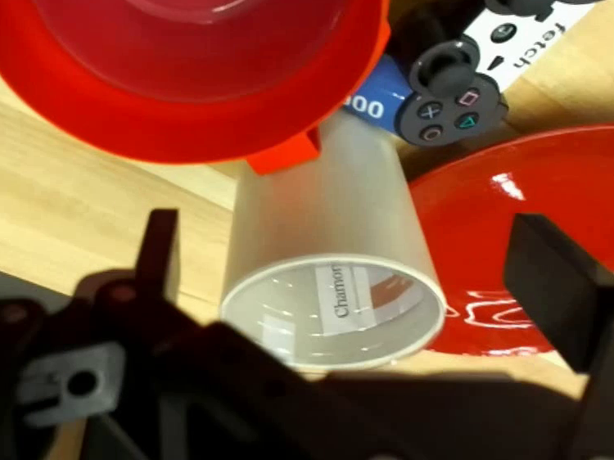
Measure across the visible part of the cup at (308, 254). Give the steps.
Physical size ~ 8.8 cm
Edge pixels: (224, 282), (417, 219)
Size in pixels = sqrt((417 - 224)**2 + (282 - 219)**2) = 203 px
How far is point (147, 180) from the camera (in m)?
0.384
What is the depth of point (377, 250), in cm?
23.5
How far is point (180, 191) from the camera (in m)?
0.390
